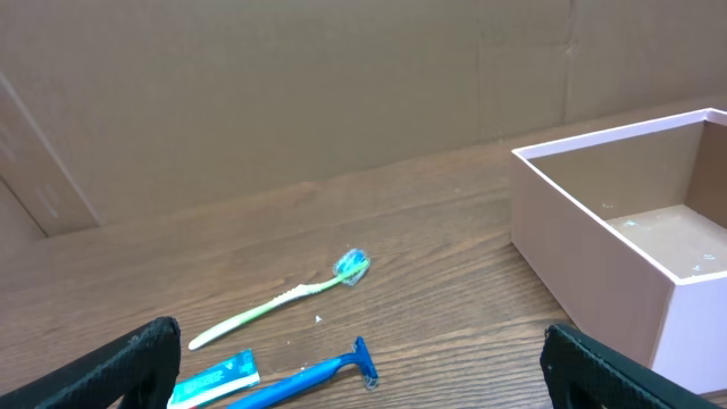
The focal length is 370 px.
Input: Does the point at 310,260 fall at a range of less than 80 centimeters from the camera?
Output: yes
Input: How far is the point at 407,65 from where the picture was taken? No need to be exact. Tell me briefly.
Output: Around 55 centimeters.
Input: Give me the depth of the point at 603,259. No need to be exact. Tell me briefly.
Output: It's roughly 22 centimeters from the lens.
Input: distance camera the point at 156,323
No need to be exact. Tell me briefly.
Output: Depth: 9 centimeters.
Input: whether the point at 423,258 is farther from the viewer than the point at 89,105
Output: no
Input: Estimate depth: the point at 442,300. No need to be exact. Tell me briefly.
Output: Approximately 33 centimeters.
